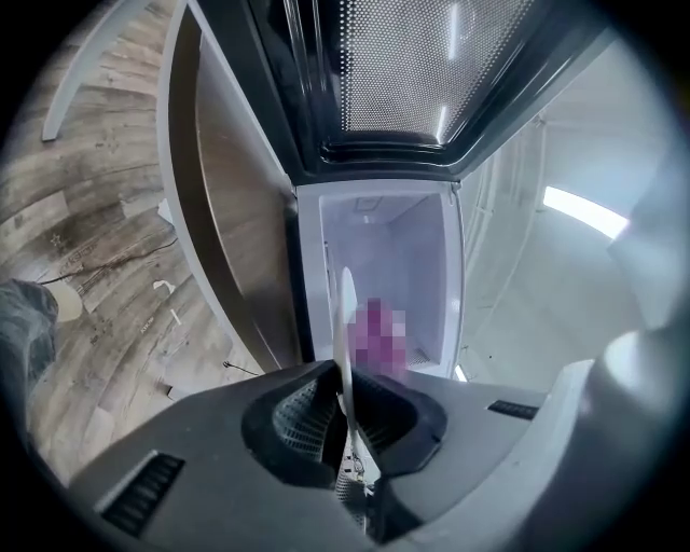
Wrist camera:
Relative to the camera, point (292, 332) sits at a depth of 0.199 m.
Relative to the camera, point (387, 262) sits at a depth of 0.470 m.
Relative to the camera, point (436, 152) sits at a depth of 0.145 m.
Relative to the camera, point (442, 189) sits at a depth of 0.201 m.
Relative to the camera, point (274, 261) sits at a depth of 0.165 m.
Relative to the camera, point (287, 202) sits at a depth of 0.200 m.
